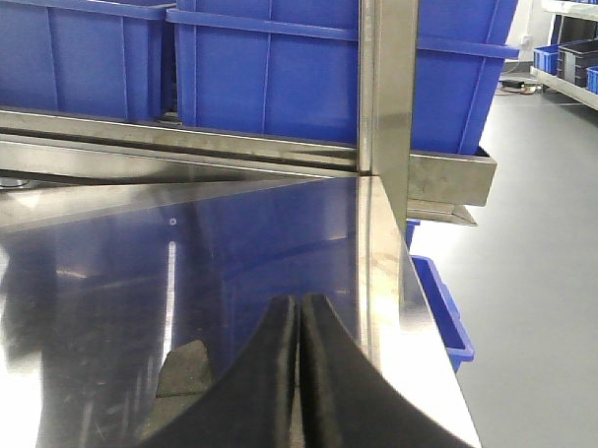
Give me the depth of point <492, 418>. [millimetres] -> 1230 millimetres
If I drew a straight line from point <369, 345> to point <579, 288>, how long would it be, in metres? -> 1.651 metres
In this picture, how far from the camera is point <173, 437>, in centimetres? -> 6.4 centimetres
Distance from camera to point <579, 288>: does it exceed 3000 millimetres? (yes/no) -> no
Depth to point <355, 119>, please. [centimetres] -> 69.2 centimetres
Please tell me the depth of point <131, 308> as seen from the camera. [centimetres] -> 38.3 centimetres
